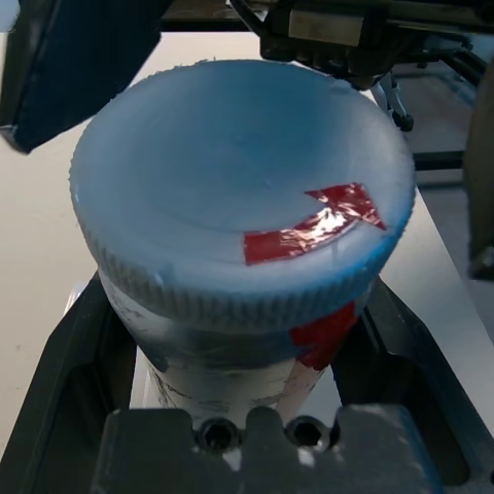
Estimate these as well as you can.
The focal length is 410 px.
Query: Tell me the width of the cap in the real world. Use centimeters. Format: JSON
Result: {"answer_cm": 5.6}
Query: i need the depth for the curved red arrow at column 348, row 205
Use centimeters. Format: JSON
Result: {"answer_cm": 6.2}
